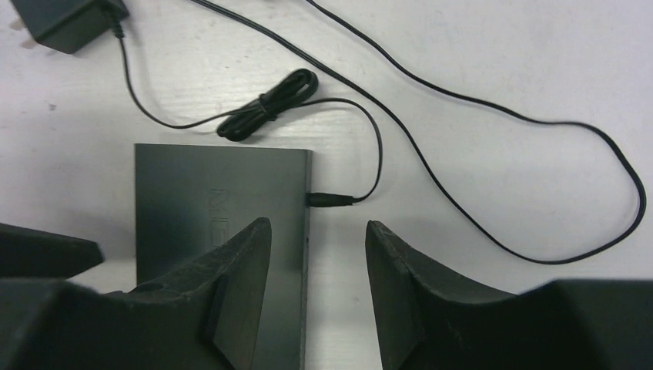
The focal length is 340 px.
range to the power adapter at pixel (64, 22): 7.4 inches
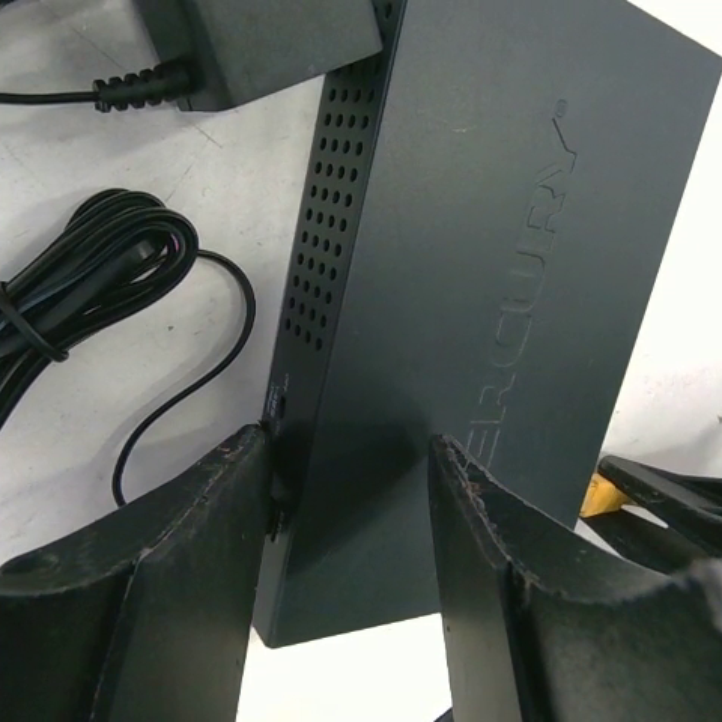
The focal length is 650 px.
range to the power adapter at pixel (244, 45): 4.1 inches
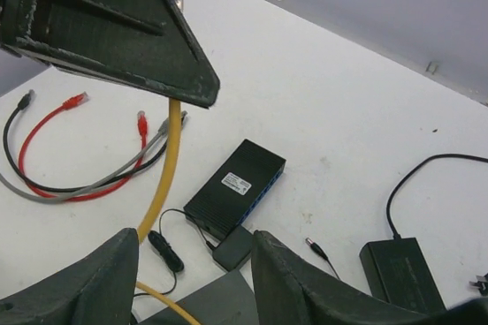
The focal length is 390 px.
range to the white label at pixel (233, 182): 19.8 inches
